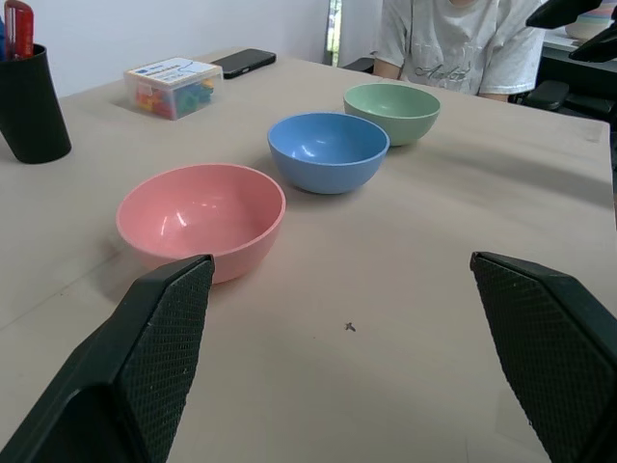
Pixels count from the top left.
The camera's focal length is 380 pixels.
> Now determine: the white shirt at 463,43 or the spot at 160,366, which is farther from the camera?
The white shirt at 463,43.
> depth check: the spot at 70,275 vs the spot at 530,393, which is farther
The spot at 70,275.
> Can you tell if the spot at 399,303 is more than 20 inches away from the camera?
No.
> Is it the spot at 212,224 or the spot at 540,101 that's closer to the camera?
The spot at 212,224.
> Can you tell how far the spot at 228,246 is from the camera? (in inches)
Roughly 13.6 inches.
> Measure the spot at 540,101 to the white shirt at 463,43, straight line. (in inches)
Roughly 10.9 inches.
